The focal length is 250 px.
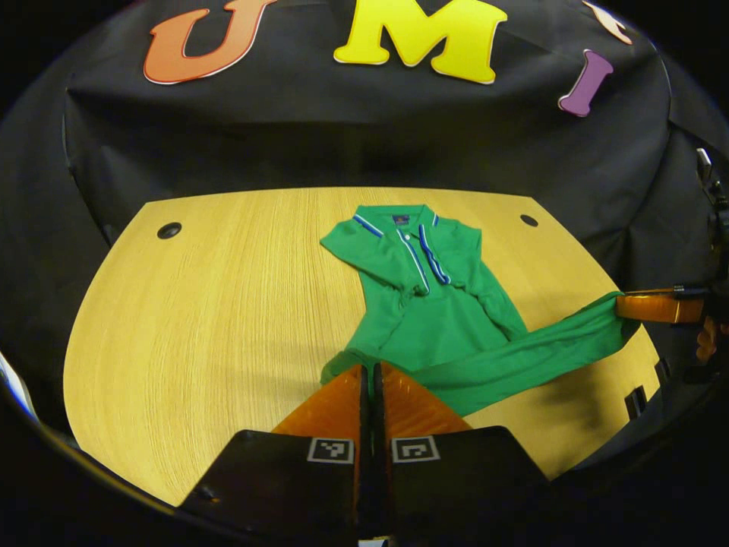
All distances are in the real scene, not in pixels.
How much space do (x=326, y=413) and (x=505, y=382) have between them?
19.4 centimetres

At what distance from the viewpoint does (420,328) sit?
24.1cm

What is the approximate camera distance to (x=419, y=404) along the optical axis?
88 mm

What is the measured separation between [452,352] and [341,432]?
180 millimetres

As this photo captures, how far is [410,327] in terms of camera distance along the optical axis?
9.51 inches

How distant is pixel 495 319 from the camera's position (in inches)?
9.70

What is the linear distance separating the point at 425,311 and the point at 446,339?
4.3 cm

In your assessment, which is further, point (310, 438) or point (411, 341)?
point (411, 341)

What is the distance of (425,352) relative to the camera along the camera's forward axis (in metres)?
0.22

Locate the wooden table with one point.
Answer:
(217,305)

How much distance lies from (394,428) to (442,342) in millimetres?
172

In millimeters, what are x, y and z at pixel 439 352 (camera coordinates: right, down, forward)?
(73, 88, 220)

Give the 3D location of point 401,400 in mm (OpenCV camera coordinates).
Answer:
(16, 63, 92)

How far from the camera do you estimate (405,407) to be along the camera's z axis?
86mm

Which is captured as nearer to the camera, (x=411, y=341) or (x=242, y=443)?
(x=242, y=443)

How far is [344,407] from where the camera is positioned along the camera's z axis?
8.7 centimetres

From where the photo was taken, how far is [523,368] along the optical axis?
0.19 metres
